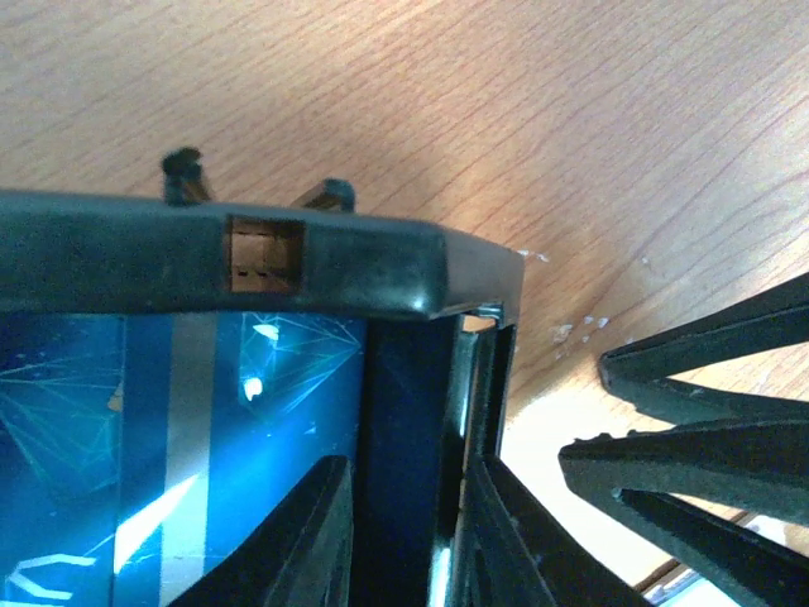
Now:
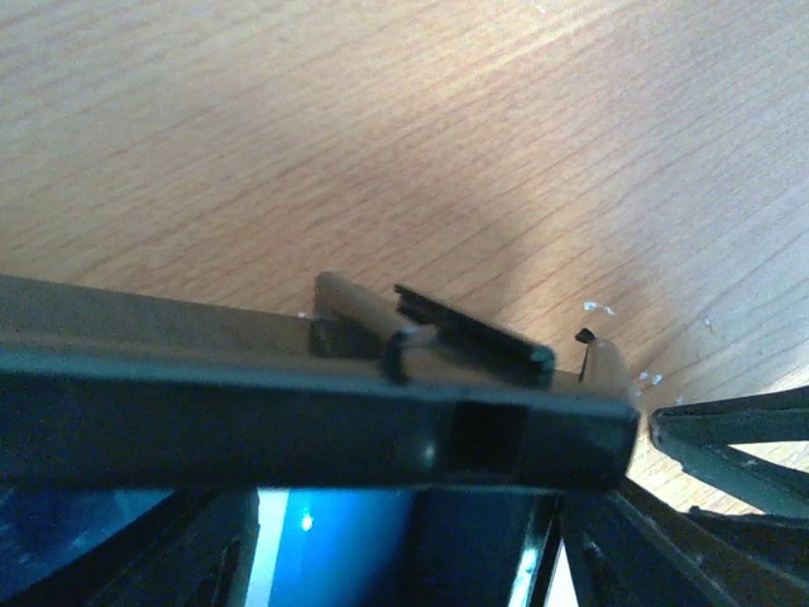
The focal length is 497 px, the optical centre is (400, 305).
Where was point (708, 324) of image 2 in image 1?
[646, 263]
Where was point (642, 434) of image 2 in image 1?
[594, 381]
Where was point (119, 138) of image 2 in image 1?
[21, 130]
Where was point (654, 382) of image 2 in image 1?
[600, 326]
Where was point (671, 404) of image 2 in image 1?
[618, 346]
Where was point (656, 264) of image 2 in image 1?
[584, 208]
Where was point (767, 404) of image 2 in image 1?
[700, 327]
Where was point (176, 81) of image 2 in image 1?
[72, 70]
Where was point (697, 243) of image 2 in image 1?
[622, 183]
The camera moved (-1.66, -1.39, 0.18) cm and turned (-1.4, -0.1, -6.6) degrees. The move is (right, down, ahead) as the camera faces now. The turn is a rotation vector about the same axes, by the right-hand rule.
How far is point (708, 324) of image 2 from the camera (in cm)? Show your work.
Same point in image 1: (646, 263)
Lens distortion: small
Without the rotation = (646, 263) rotated by (1.4, 0.1, 6.6) degrees = (651, 279)
Shift in x = 651 - 708 = -57 px
Pixels from centre = 651 - 400 = 251 px
Depth = (focal length * move right - pixels from centre * move ahead) / shift = (497 * (-1.66) - 251 * 0.18) / (-57) = (-825.02 - 45.18) / (-57) = -870.2 / (-57) = 15.3 cm
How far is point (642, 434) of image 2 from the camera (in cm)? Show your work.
Same point in image 1: (594, 381)
Lens distortion: small
Without the rotation = (594, 381) rotated by (1.4, 0.1, 6.6) degrees = (585, 390)
Shift in x = 585 - 642 = -57 px
Pixels from centre = 585 - 400 = 185 px
Depth = (focal length * move right - pixels from centre * move ahead) / shift = (497 * (-1.66) - 185 * 0.18) / (-57) = (-825.02 - 33.3) / (-57) = -858.32 / (-57) = 15.1 cm
